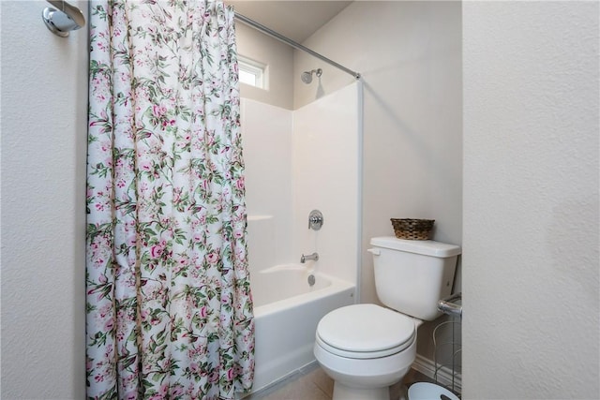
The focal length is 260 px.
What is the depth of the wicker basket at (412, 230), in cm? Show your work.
Opposite edges: (392, 227), (434, 230)
Real size: about 23.2 cm
Size in the image = sqrt((434 - 392)^2 + (230 - 227)^2) = 42 px
Depth = focal length * real size / size in the image = 260 * 23.2 / 42 = 143.6 cm
